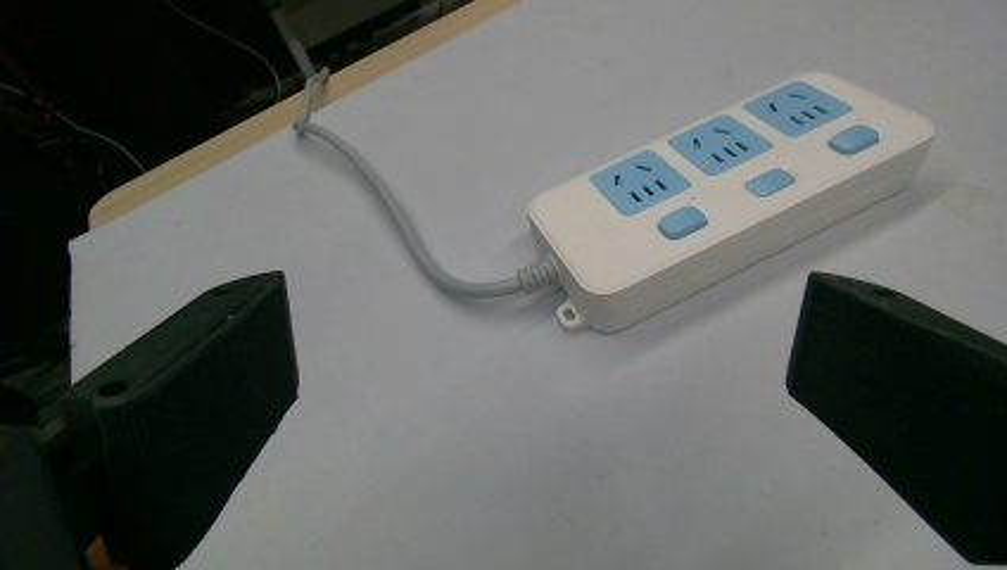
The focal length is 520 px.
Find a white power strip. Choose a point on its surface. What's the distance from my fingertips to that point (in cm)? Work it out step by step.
Where the fingertips would meet: at (550, 314), depth ≈ 11.2 cm
White power strip: at (704, 200), depth ≈ 21.6 cm
Forward = object depth - fingertip depth = 21.6 - 11.2 = 10.4 cm
Right of the fingertips ≈ 7.5 cm
Down from the fingertips ≈ -4.2 cm
Total distance = √(forward² + right² + down²) = √(10.4² + 7.5² + (-4.2)²) = 13.5 cm
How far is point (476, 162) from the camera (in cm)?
31.8
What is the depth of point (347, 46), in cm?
180.0
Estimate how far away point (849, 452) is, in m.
0.17
